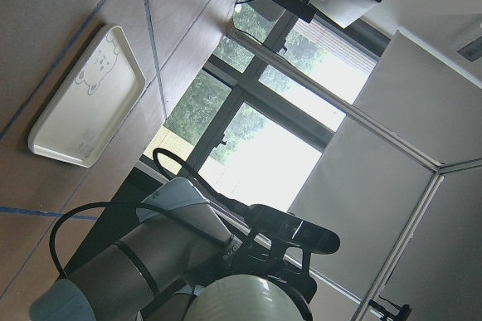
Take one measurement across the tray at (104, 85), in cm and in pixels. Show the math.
Actual span ≈ 22.5 cm
Edge pixels: (55, 158), (129, 46)
Apparent span = sqrt((129 - 55)^2 + (158 - 46)^2) = 134 px
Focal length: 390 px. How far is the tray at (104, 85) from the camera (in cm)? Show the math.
Depth = focal length * actual span / apparent span = 390 * 22.5 / 134 = 65.5 cm
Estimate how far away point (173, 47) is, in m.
0.92
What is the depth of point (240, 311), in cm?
14.9
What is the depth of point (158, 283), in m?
0.42
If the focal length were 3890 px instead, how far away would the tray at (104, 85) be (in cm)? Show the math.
Depth = focal length * actual span / apparent span = 3890 * 22.5 / 134 = 653.2 cm
